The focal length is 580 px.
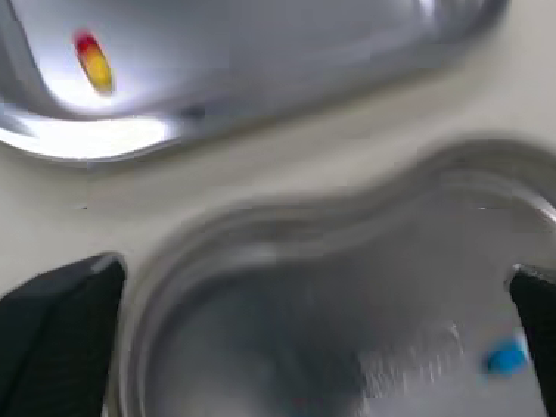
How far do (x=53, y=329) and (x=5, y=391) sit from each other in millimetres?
12

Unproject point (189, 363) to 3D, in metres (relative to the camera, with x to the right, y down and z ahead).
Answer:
(-0.026, 0.045, 0.167)

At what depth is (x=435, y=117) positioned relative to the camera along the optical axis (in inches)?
8.63

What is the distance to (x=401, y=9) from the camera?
0.766ft

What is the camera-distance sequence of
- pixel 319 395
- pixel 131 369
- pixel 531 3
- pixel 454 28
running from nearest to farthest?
pixel 131 369
pixel 319 395
pixel 454 28
pixel 531 3

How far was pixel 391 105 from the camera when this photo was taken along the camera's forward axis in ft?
0.713

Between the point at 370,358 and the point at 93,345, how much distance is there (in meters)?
0.114

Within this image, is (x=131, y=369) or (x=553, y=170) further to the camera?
(x=553, y=170)

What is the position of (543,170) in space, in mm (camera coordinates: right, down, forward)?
(90, -13, 195)

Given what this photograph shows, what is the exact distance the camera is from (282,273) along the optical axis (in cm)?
18.3

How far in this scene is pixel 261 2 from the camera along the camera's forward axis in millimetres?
223

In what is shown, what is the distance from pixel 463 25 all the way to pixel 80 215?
14.5 centimetres

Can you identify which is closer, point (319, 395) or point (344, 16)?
point (319, 395)

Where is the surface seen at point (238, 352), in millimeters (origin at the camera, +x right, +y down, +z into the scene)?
(-12, 43, 172)

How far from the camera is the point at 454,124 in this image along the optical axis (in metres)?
0.220

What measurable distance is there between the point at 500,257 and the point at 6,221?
0.529 feet

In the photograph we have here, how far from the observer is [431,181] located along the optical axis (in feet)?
0.636

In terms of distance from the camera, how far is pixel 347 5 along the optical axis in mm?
230

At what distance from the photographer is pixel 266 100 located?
17.6 centimetres

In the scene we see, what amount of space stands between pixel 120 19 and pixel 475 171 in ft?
0.447

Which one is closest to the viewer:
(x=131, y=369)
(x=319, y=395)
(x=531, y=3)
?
(x=131, y=369)

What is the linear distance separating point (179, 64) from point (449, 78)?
0.342 ft

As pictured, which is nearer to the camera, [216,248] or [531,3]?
[216,248]
